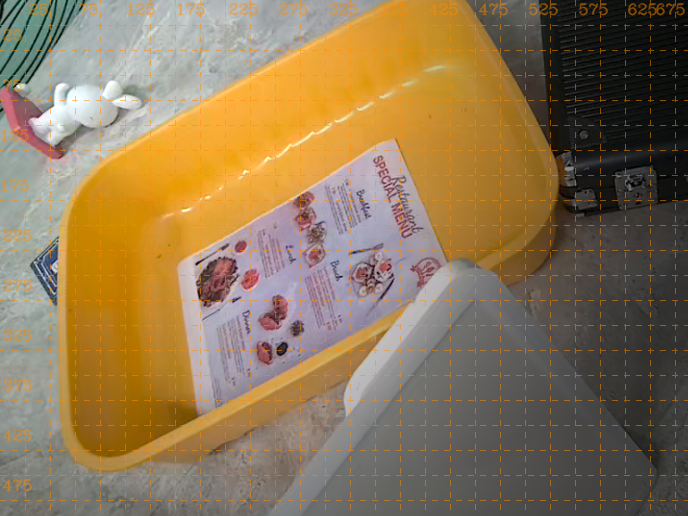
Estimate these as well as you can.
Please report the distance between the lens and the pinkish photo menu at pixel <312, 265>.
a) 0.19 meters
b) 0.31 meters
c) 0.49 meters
c

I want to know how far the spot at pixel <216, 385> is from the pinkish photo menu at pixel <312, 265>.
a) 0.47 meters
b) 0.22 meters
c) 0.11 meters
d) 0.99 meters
c

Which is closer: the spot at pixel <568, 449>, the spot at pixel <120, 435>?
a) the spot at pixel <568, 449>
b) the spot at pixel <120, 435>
a

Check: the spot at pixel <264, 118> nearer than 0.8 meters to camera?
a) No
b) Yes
b

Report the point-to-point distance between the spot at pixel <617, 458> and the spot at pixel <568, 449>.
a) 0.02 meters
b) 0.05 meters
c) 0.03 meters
b

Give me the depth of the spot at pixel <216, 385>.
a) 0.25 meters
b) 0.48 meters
b

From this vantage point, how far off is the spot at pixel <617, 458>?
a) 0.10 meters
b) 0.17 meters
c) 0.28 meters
c

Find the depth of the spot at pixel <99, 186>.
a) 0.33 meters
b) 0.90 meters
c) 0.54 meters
c

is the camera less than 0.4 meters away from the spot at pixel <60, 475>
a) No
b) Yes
a

